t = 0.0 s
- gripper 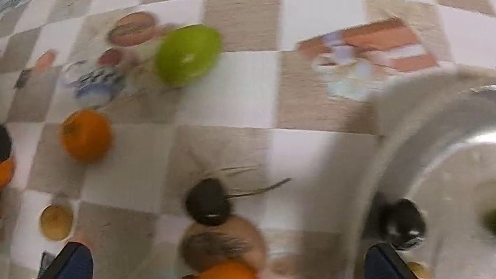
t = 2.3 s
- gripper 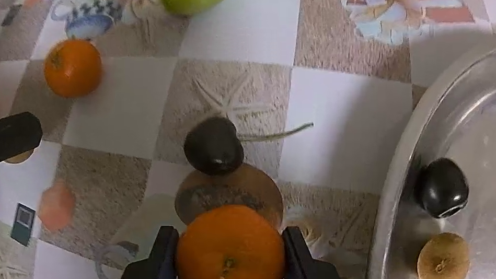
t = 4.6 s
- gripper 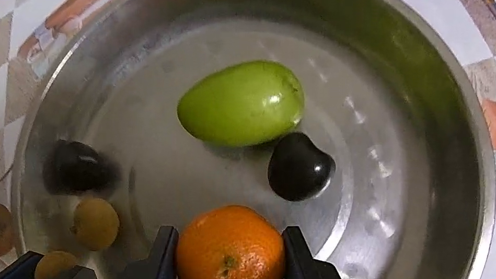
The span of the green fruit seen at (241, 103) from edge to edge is four centimetres.
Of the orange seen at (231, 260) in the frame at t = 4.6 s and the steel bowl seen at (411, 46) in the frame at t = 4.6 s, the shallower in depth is the orange.
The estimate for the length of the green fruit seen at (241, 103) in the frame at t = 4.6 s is six centimetres.
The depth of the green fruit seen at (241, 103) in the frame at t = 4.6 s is thirteen centimetres.
